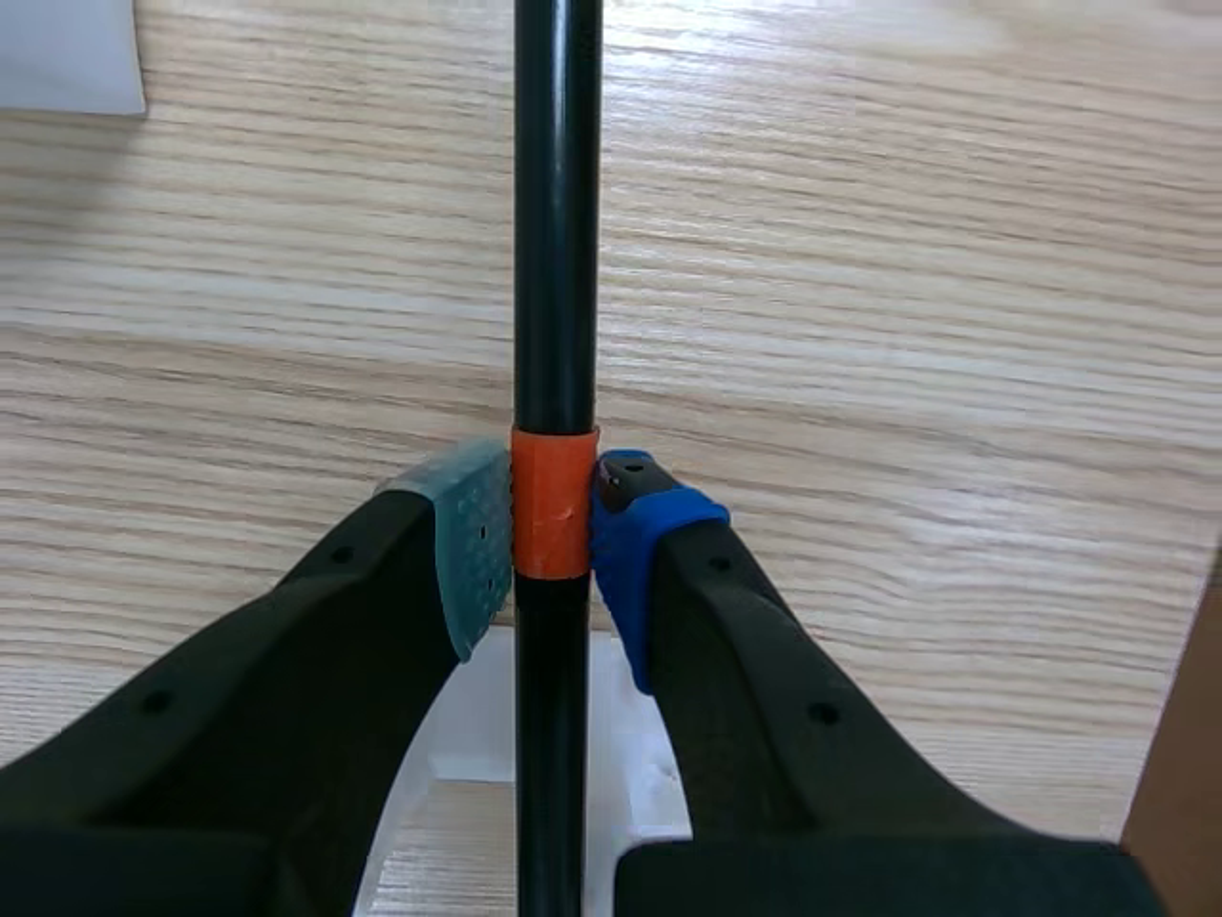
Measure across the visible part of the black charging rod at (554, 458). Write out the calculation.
Real size: about 1.2 cm
Edge pixels: (512, 458), (594, 458)
Size in pixels = 594 - 512 = 82 px
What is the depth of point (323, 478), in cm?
17.1
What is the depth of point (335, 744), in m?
0.08
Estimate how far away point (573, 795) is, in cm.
12.0
